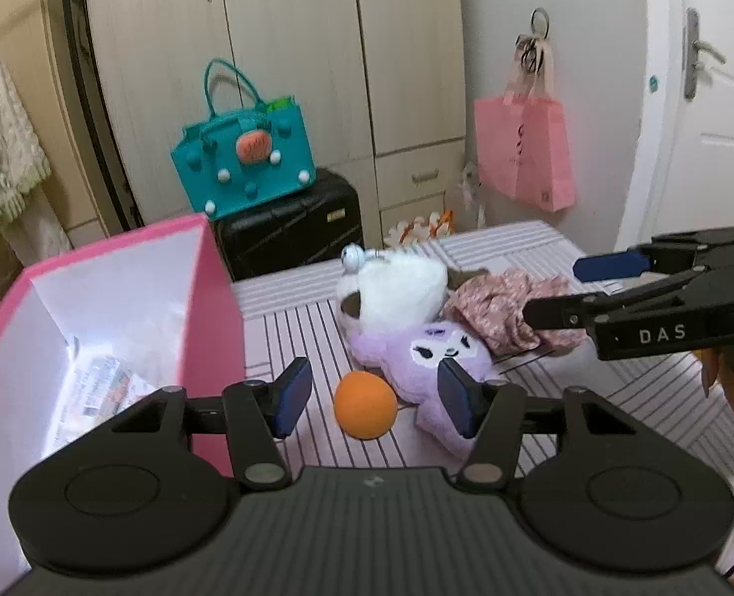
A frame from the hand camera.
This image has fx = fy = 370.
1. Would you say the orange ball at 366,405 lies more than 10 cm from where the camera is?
yes
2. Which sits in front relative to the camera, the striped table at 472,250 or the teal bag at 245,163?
the striped table
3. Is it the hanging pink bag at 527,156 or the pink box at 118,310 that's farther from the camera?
the hanging pink bag
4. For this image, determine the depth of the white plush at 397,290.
26.1 cm
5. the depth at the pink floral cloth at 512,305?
25.3 cm
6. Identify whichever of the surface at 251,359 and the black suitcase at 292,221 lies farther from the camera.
the black suitcase at 292,221
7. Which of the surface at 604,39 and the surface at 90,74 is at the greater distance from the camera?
the surface at 90,74
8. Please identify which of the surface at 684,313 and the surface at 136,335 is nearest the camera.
the surface at 684,313
